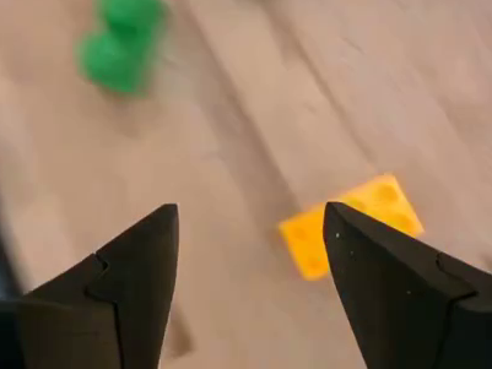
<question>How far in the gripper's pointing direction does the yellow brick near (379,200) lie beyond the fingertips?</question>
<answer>3.2 in.</answer>
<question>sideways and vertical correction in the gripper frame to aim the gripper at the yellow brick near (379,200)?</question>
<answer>2.9 in right / 1.5 in down.</answer>
